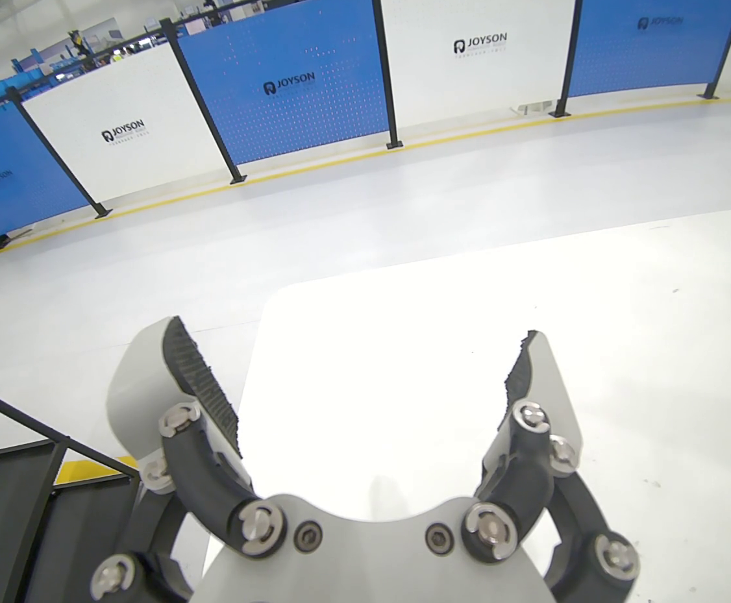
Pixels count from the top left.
the point at (x=124, y=233) camera depth = 8.7 ft
real distance the point at (x=417, y=41) to the point at (x=165, y=164) = 7.6 ft
farther from viewpoint the point at (x=622, y=182) vs the point at (x=207, y=100) = the point at (x=207, y=100)
greater camera distance (the point at (x=417, y=41), the point at (x=497, y=222)) = the point at (x=417, y=41)
the point at (x=165, y=164) camera range = 9.1 ft
